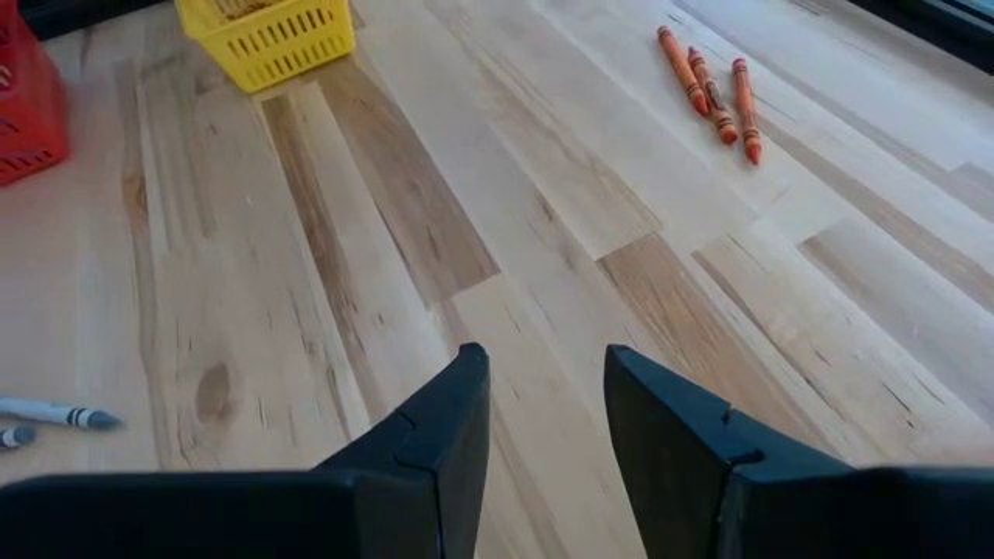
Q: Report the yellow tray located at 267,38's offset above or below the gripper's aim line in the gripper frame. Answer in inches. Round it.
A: Up: 4 in.
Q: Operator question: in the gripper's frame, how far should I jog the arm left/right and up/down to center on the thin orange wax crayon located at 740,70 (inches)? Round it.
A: Right: 5 in, up: 3 in.
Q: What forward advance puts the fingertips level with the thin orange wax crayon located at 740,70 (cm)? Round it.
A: 25 cm.
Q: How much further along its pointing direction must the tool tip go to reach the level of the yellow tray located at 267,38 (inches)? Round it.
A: 11 in.
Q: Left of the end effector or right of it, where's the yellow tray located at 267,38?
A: Left.
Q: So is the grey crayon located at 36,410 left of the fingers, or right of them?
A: Left.
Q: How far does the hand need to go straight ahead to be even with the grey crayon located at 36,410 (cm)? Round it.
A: 11 cm.
